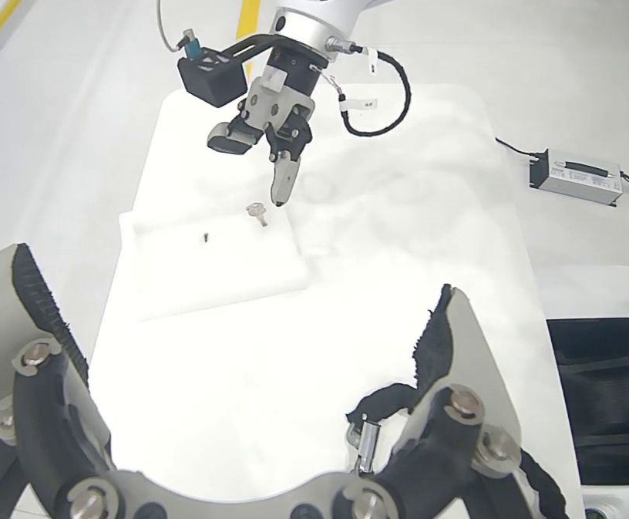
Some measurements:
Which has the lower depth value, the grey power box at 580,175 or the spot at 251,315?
the spot at 251,315
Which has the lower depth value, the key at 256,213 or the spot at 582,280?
the key at 256,213
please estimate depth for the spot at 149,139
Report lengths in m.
around 1.492 metres
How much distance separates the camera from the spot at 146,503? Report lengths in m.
around 0.056 metres
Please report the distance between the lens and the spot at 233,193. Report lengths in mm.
around 593 millimetres
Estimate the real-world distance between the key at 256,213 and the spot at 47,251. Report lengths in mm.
around 1097 millimetres
